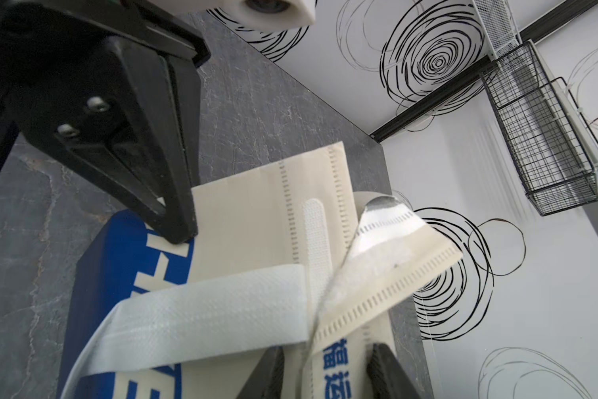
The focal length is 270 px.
Q1. How far ahead along the tool axis is the bag located at <244, 216> from the TCP?
A1. 4.4 centimetres

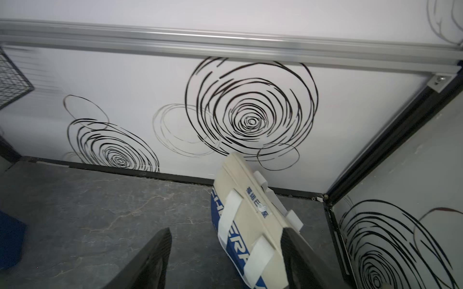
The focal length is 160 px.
Q2. How far ahead along the tool axis is the takeout bag located at <250, 220> from the TCP?
A2. 12.6 centimetres

